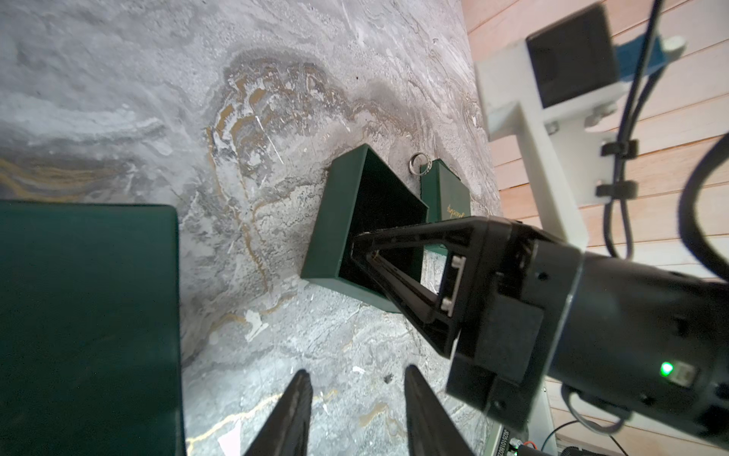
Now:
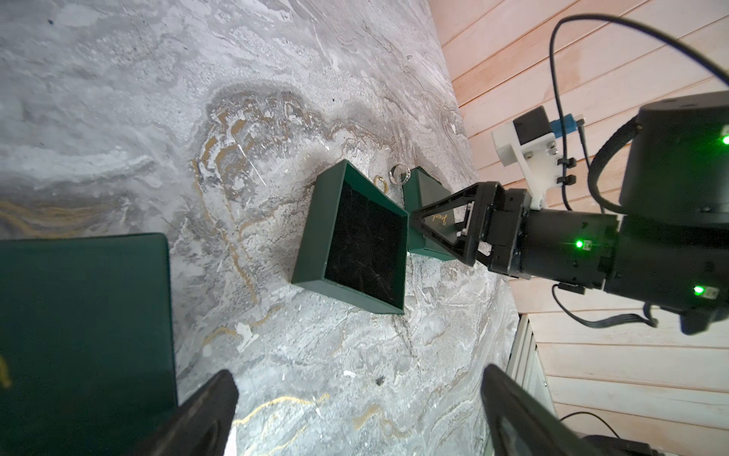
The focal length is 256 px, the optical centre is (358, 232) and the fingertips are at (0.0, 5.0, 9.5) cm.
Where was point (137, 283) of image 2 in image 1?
[141, 260]
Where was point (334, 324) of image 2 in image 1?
[346, 317]
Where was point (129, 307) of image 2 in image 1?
[131, 287]
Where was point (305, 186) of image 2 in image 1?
[324, 168]
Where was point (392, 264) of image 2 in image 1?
[407, 259]
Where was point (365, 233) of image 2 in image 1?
[381, 226]
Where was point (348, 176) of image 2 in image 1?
[368, 162]
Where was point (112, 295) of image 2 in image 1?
[112, 272]
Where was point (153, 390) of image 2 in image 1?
[157, 384]
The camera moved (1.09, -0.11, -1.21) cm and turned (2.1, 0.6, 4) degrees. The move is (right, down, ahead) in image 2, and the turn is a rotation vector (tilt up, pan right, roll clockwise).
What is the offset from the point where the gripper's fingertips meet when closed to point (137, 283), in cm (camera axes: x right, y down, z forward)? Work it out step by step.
In image 1: (141, 260)
Lens distortion: small
Corrected for the turn = (141, 260) rotated by (-2.1, -0.6, -4) degrees = (138, 285)
Disparity in y = 285 - 283 = 2 px, too small to triangulate
Estimated depth ≈ 8.3 cm
Right of the camera ≈ -7.2 cm
Down from the camera ≈ 1.5 cm
From the fingertips = (right, down, depth) - fingertips = (-7.2, 1.5, 8.3) - (0.0, 5.0, 9.5) = (-7.2, -3.5, -1.2) cm
Is that point where the fingertips would close? no
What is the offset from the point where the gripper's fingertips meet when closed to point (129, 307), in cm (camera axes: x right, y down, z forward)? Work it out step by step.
In image 1: (131, 287)
Lens distortion: small
Corrected for the turn = (131, 287) rotated by (-2.1, -0.6, -4) degrees = (129, 314)
Disparity in y = 314 - 307 = 7 px, too small to triangulate
Estimated depth ≈ 8.0 cm
Right of the camera ≈ -7.2 cm
Down from the camera ≈ 2.2 cm
From the fingertips = (right, down, depth) - fingertips = (-7.2, 2.2, 8.0) - (0.0, 5.0, 9.5) = (-7.2, -2.8, -1.5) cm
Is that point where the fingertips would close? no
